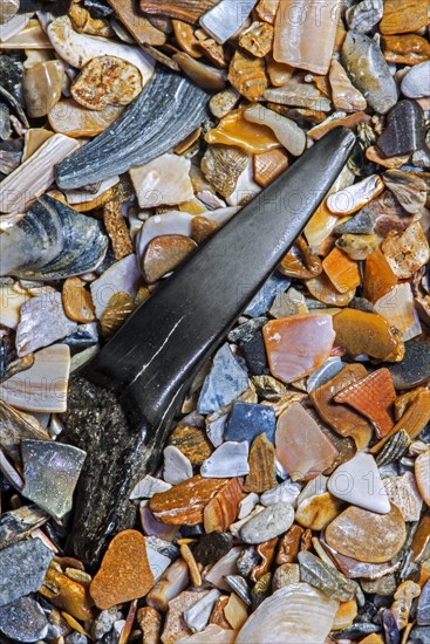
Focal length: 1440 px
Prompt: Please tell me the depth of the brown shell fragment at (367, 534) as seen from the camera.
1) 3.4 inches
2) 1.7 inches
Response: 1

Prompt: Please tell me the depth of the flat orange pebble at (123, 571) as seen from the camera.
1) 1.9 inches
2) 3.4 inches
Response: 2

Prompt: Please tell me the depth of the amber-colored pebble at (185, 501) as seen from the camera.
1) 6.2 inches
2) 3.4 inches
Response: 2

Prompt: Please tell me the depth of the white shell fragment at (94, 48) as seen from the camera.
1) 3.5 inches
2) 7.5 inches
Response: 1

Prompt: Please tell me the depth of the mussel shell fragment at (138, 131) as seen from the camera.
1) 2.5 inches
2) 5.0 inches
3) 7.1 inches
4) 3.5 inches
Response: 4

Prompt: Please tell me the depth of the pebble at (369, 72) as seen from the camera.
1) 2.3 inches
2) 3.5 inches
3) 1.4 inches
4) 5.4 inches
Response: 2

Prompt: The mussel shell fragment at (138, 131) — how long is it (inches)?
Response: 0.4 inches

